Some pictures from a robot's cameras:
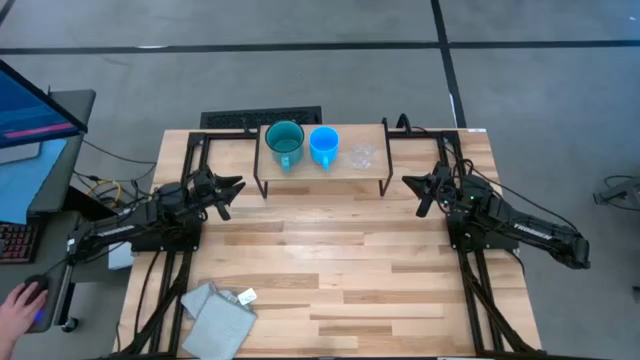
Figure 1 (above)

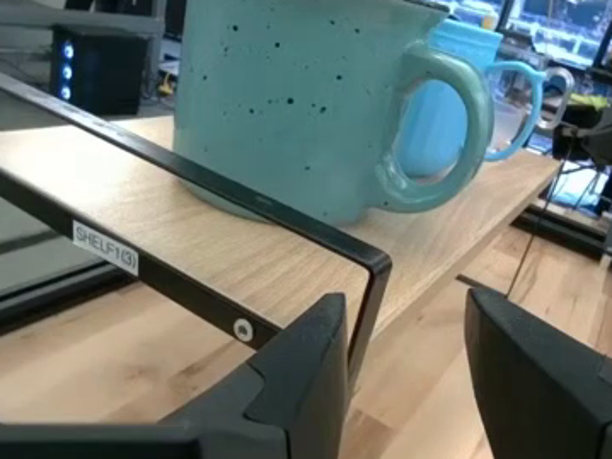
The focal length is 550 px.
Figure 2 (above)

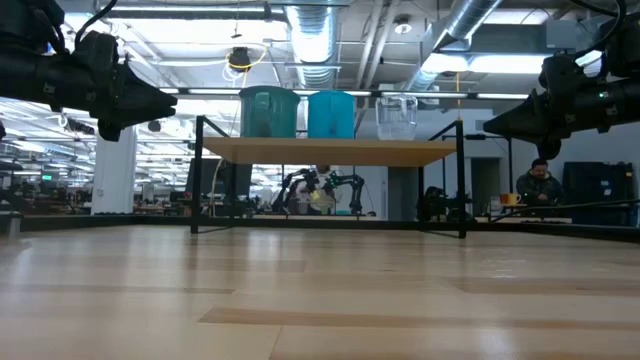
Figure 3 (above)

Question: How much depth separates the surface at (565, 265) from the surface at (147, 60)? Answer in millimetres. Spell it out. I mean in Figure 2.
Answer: two thousand nine hundred sixty-four millimetres

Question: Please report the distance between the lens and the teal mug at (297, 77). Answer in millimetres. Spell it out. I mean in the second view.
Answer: one hundred ninety-eight millimetres

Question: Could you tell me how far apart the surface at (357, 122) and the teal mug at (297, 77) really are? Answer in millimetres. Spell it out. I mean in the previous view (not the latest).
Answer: twenty-eight millimetres

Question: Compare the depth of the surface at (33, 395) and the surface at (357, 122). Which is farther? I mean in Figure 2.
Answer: the surface at (33, 395)

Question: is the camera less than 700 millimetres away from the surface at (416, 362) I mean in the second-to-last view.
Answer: yes

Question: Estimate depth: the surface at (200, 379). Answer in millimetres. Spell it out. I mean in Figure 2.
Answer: three hundred fifty-five millimetres

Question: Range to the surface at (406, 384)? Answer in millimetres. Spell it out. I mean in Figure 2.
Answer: three hundred ninety millimetres

